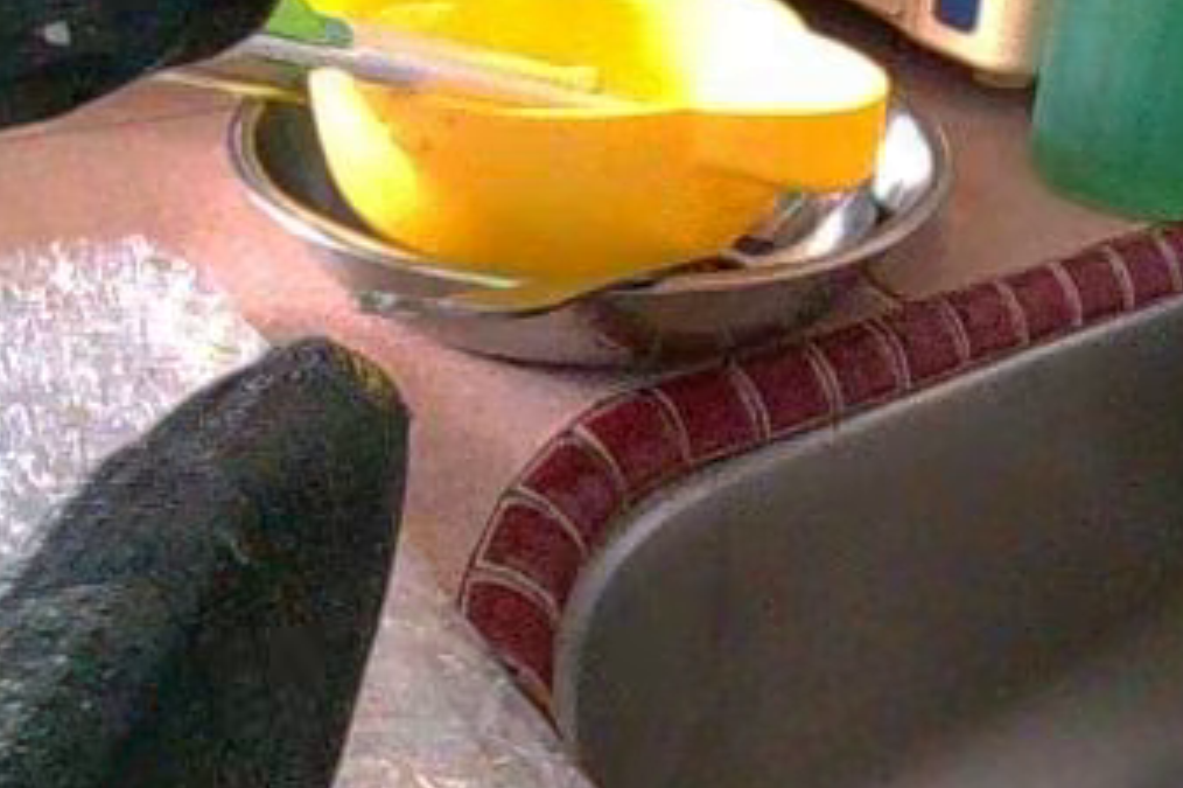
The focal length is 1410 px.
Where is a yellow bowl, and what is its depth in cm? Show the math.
Position in the image: (754, 110)
Opposite edges: (317, 111), (884, 121)
Size in pixels = √((884 - 317)² + (121 - 111)²) = 567 px
True size ≈ 11.0 cm
Depth = focal length · true size / size in pixels = 1410 · 11.0 / 567 = 27.4 cm
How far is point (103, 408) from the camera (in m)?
0.241
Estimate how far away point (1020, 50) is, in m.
0.401
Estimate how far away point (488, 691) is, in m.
0.186
